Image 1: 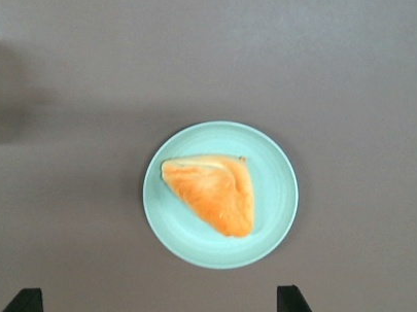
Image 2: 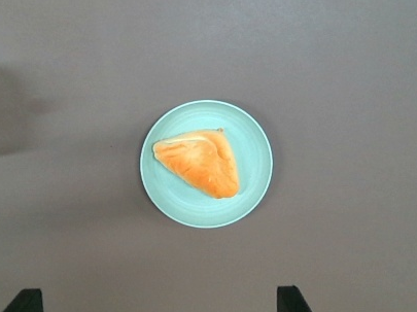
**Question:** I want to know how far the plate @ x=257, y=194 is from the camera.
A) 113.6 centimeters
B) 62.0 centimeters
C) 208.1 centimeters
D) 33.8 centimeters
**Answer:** B)

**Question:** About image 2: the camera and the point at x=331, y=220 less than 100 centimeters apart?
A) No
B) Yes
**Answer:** B)

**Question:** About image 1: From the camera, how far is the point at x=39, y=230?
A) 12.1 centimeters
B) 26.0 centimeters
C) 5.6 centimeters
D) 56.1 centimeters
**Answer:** D)

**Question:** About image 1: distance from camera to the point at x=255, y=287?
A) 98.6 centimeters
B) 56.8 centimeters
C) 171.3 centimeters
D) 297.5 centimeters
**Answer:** B)

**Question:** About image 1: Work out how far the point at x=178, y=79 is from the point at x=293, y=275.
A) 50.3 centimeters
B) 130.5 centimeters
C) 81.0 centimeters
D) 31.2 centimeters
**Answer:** D)

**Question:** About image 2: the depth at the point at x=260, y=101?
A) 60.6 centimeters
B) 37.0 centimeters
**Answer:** A)

